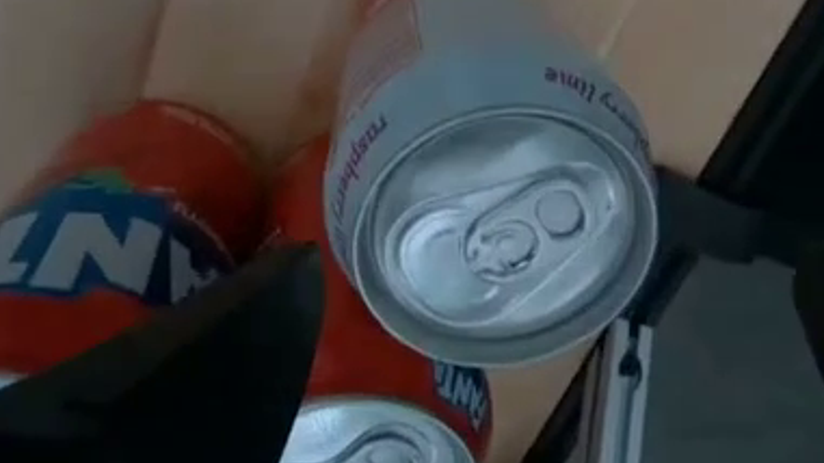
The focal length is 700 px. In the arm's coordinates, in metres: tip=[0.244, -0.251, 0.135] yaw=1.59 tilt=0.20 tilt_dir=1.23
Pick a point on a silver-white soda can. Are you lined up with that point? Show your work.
Silver-white soda can: at (492, 197)
Spot straight below the gripper: (530, 227)
Offset right in the image ≈ -0.007 m
Offset up in the image ≈ 0.005 m
Image right, in the arm's axes = (cos(yaw), sin(yaw)) = (cos(1.59), sin(1.59)) = (-0.019, 1.000)
Image up, in the arm's axes = (-sin(yaw), cos(yaw)) = (-1.000, -0.019)
Move = offset right · image right + offset up · image up = -0.007 · (-0.019, 1.000) + 0.005 · (-1.000, -0.019) = (-0.005, -0.007) m
Goal = tip + move = (0.244, -0.251) + (-0.005, -0.007) = (0.239, -0.258) m
Length of the move = √((-0.005)² + (-0.007)²) = 0.009 m
Lined up (within 0.02 m)? 0.009 < 0.02, so yes
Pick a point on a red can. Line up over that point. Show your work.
Red can: at (126, 228)
Spot straight below the gripper: (530, 227)
Offset right in the image ≈ -0.084 m
Offset up in the image ≈ -0.020 m
Image right, in the arm's axes = (cos(yaw), sin(yaw)) = (cos(1.59), sin(1.59)) = (-0.019, 1.000)
Image up, in the arm's axes = (-sin(yaw), cos(yaw)) = (-1.000, -0.019)
Move = offset right · image right + offset up · image up = -0.084 · (-0.019, 1.000) + (-0.020) · (-1.000, -0.019) = (0.022, -0.084) m
Goal = tip + move = (0.244, -0.251) + (0.022, -0.084) = (0.266, -0.335) m
Length of the move = √(0.022² + (-0.084)²) = 0.087 m
Lined up before the move (within 0.02 m)? 0.087 ≥ 0.02, so no
